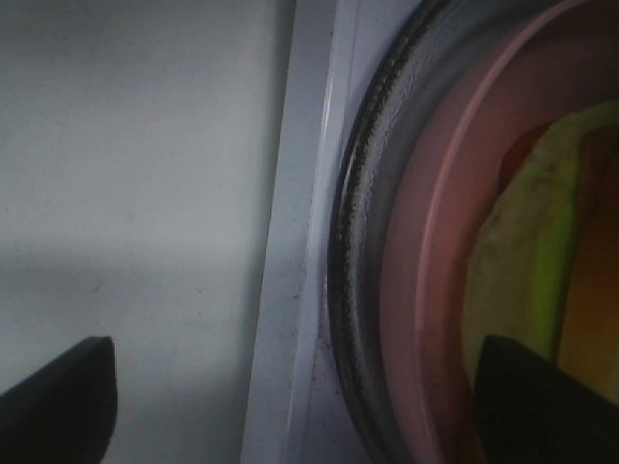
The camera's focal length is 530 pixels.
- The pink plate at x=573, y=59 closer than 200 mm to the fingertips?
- yep
